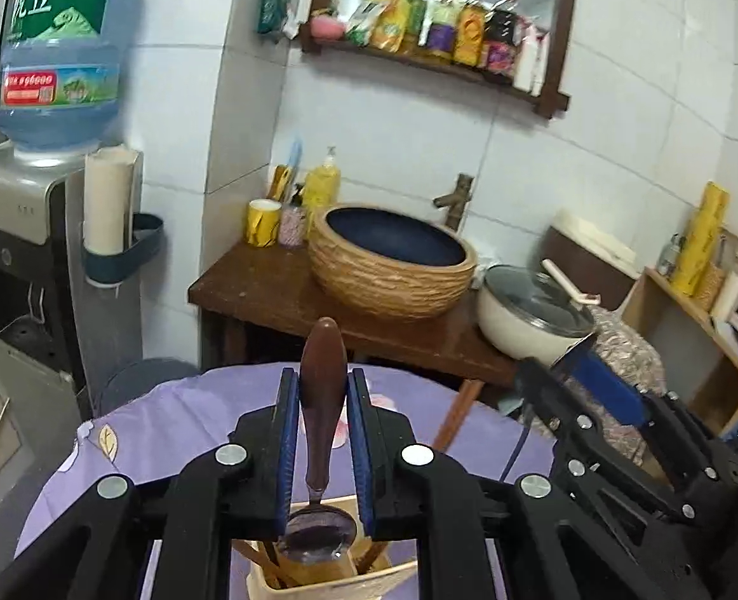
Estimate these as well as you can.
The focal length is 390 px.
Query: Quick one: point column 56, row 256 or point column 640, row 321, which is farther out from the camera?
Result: point column 640, row 321
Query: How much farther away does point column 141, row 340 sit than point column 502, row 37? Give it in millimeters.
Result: 152
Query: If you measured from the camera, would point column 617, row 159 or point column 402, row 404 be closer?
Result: point column 402, row 404
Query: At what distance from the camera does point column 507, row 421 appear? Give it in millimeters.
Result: 615
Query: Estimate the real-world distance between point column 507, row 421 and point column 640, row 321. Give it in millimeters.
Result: 942
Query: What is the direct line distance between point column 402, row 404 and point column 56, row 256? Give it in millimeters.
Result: 628
